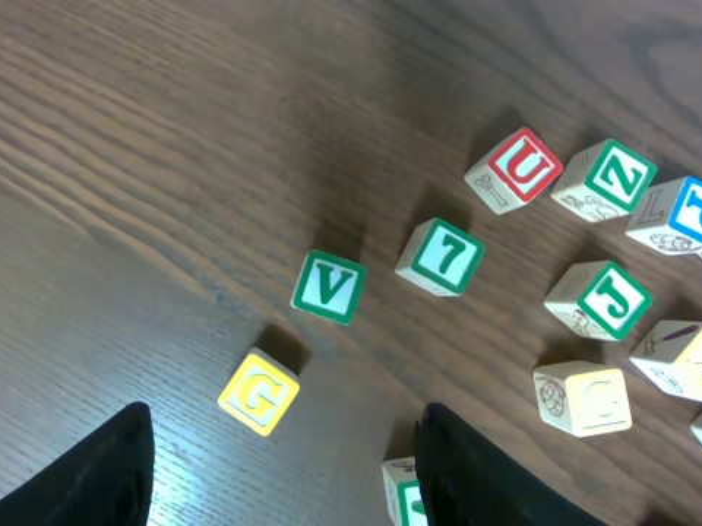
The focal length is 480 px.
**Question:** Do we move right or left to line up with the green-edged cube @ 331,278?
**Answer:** right

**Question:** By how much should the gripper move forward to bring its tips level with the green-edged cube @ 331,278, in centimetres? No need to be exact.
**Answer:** 14

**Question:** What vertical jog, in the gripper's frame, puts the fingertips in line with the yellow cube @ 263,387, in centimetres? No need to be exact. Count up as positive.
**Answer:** -8

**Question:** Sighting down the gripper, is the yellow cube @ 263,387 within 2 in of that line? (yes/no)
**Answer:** No

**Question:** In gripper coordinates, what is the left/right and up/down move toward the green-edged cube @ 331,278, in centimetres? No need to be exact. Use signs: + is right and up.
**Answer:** [2, -4]

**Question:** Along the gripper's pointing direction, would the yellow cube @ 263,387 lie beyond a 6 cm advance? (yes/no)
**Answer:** Yes

